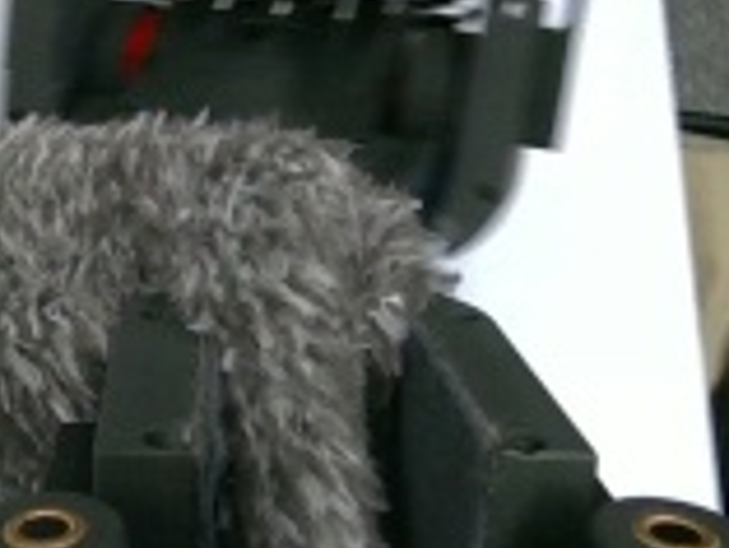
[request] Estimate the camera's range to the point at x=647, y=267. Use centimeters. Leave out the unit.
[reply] 20.5
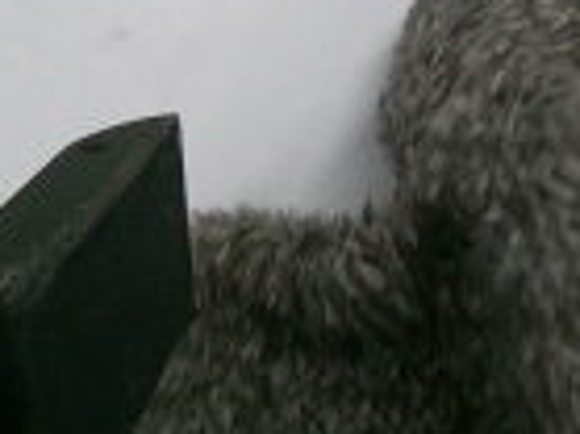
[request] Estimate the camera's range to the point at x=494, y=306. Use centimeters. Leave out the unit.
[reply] 10.6
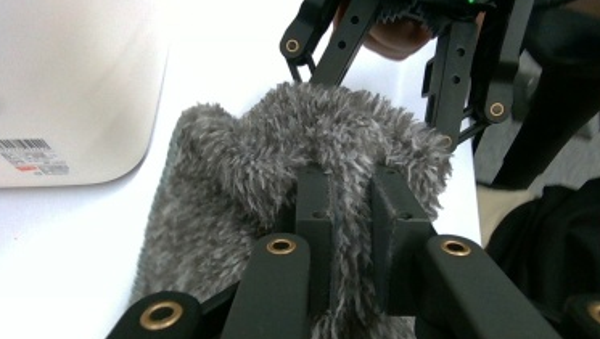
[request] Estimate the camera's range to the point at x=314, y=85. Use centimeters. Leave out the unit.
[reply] 13.3
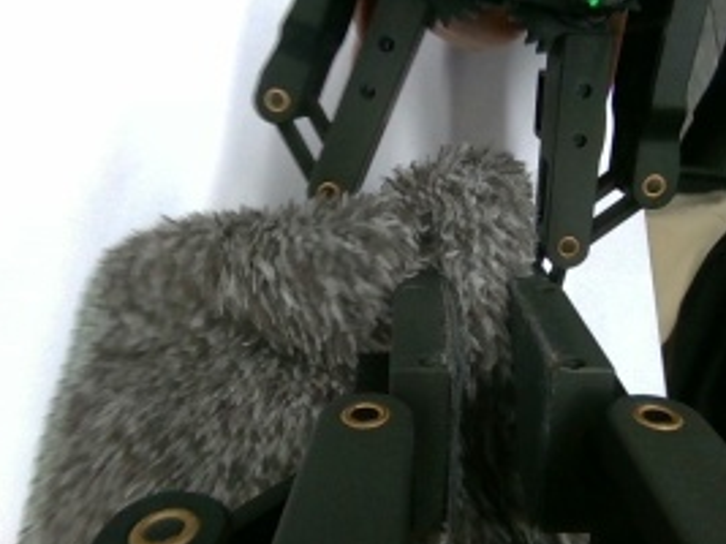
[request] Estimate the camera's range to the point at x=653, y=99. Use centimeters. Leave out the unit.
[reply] 11.7
